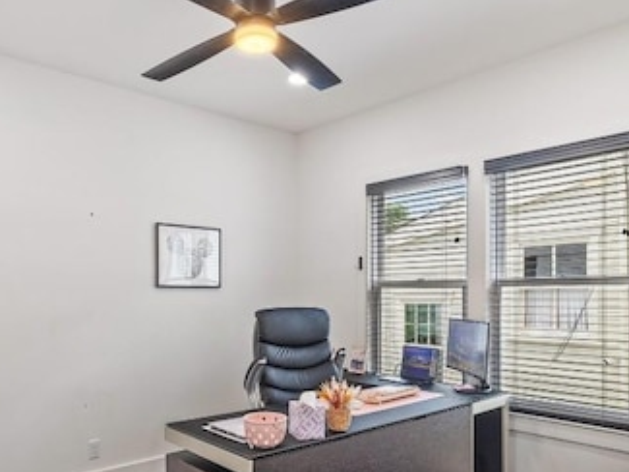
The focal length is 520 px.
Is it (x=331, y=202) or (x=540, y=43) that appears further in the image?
(x=331, y=202)

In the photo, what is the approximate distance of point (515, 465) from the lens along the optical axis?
317cm

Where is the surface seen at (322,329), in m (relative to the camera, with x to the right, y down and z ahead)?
(0.04, 0.65, 3.52)

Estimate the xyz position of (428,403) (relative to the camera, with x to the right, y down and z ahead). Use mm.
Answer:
(581, 873, 2657)

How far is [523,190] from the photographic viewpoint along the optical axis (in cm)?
339

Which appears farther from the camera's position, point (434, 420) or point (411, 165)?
point (411, 165)

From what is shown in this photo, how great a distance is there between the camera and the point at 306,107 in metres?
4.21

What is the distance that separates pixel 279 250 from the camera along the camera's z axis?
4602mm

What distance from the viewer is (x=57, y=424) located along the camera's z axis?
121 inches

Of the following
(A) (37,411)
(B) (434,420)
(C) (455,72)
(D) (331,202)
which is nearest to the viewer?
(B) (434,420)

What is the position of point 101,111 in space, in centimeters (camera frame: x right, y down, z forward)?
(-146, -83, 357)

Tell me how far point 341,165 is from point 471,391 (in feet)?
7.13

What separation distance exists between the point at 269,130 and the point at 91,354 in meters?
2.43

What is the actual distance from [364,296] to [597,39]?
2.17 metres

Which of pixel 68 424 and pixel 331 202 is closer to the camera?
pixel 68 424

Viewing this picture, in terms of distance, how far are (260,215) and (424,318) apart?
1622mm

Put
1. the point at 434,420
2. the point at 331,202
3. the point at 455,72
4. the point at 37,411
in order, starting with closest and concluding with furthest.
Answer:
1. the point at 434,420
2. the point at 37,411
3. the point at 455,72
4. the point at 331,202

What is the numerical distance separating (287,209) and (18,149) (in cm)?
224

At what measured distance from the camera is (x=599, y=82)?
10.3ft

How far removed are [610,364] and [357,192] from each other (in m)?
2.15

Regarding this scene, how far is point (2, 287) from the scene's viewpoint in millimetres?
2980

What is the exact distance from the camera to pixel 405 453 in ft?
7.57

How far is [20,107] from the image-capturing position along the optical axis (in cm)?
319
